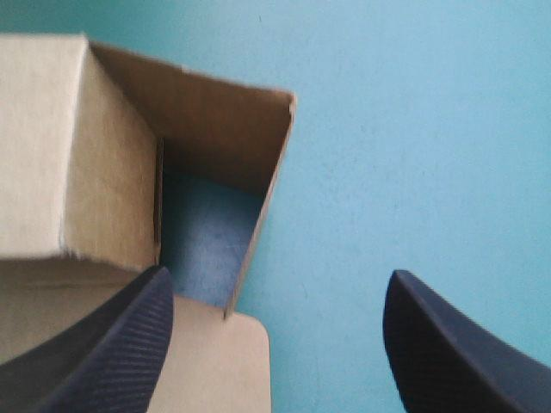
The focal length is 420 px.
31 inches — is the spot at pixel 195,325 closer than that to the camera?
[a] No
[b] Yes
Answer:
[b] Yes
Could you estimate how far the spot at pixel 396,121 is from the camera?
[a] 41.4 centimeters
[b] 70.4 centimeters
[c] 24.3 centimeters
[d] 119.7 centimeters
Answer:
[a] 41.4 centimeters
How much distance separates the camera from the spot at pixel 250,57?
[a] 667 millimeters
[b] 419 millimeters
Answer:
[b] 419 millimeters
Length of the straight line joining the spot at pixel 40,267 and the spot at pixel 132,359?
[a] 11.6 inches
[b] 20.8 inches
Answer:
[a] 11.6 inches
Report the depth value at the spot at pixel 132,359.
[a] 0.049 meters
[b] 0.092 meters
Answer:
[b] 0.092 meters
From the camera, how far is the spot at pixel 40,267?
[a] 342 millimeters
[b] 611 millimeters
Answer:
[a] 342 millimeters
